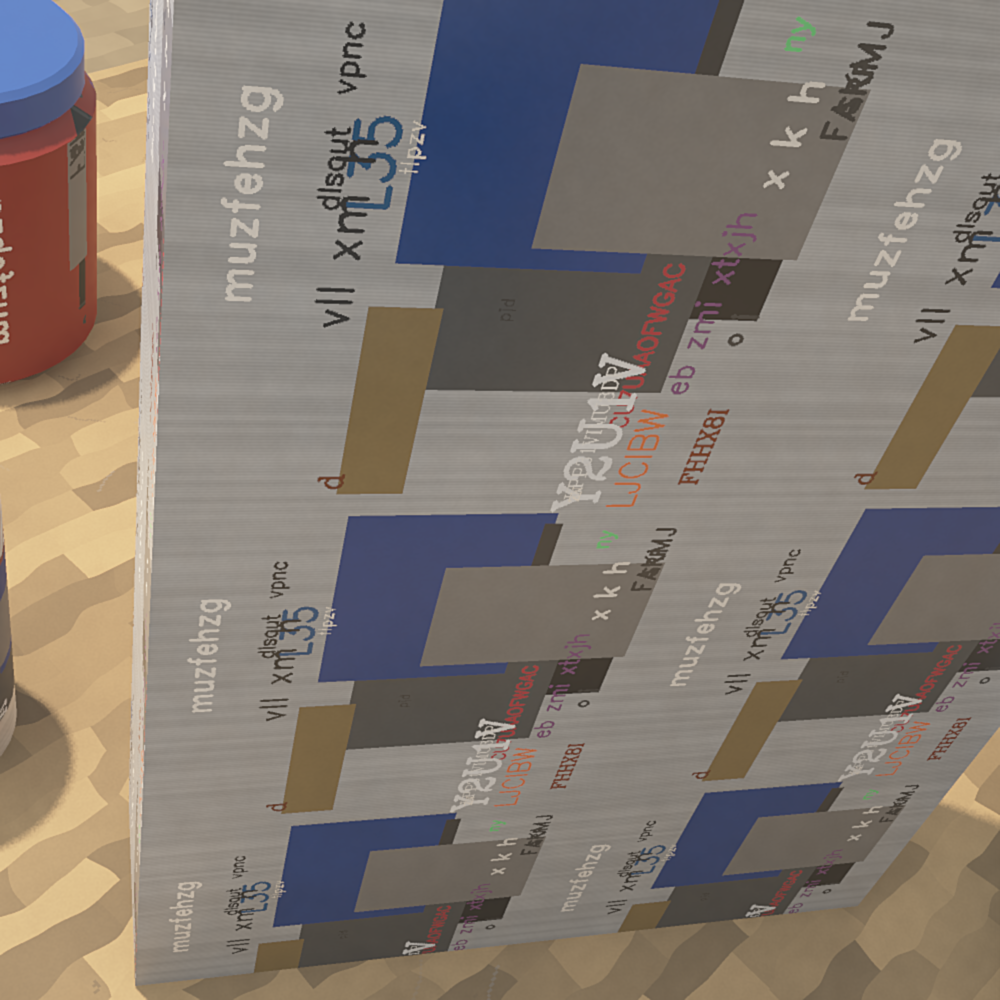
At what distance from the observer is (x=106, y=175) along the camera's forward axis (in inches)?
21.99

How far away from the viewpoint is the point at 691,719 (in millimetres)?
293

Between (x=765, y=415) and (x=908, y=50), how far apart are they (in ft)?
0.22

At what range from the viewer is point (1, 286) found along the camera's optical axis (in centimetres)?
42.8

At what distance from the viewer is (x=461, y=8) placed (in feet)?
0.53

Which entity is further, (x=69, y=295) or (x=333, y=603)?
(x=69, y=295)

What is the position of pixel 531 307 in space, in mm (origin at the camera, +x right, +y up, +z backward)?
(5, 28, -199)

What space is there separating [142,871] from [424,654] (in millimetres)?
87

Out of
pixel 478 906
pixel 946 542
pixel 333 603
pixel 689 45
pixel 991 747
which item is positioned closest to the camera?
pixel 689 45

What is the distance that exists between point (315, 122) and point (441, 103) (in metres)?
0.02

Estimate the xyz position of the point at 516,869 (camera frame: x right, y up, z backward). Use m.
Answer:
(0.004, -0.089, -0.326)

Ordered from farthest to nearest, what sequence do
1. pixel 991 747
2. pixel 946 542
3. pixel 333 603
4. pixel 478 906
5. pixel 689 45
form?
pixel 991 747 → pixel 478 906 → pixel 946 542 → pixel 333 603 → pixel 689 45

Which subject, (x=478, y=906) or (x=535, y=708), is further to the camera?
(x=478, y=906)

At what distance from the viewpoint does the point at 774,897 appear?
14.56 inches

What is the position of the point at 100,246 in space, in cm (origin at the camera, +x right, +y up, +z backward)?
(-15.4, 9.8, -52.5)

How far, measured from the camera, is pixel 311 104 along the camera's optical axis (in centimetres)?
16.8

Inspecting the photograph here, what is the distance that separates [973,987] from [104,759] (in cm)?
24.7

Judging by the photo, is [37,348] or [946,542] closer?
[946,542]

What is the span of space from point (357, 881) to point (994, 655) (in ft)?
0.50

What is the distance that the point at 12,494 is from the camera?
42.9 cm

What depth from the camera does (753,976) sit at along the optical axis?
0.36m

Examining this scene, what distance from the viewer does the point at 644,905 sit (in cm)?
35.6
